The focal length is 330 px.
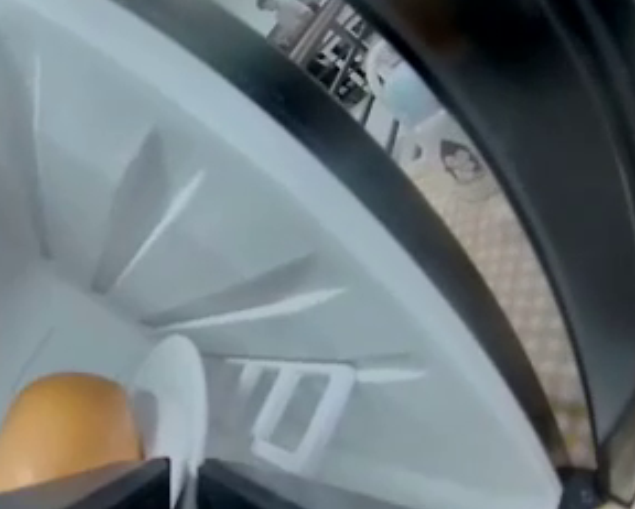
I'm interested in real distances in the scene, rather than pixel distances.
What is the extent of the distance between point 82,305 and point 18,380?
0.231ft

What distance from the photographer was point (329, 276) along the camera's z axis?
0.079 m

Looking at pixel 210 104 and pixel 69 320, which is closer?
pixel 210 104

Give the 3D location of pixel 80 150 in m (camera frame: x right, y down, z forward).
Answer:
(-0.056, -0.028, 0.067)

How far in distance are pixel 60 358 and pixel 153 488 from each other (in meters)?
0.157

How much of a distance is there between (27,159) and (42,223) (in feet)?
0.185

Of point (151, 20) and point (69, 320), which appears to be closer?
point (151, 20)

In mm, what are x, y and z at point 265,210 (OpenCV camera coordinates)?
(-10, -9, 68)

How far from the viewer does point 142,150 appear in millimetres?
62

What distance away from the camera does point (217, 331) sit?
5.63 inches

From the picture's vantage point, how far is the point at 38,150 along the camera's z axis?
7.0cm

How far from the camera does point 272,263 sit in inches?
3.25

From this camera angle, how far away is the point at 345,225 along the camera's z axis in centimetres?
6.9

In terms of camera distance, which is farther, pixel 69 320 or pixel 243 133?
pixel 69 320

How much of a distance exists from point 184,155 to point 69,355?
199 millimetres

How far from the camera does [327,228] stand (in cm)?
6.8

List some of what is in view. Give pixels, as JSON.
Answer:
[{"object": "plate", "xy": [175, 388]}, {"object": "food", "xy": [58, 432]}]

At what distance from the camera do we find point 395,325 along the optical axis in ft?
0.280
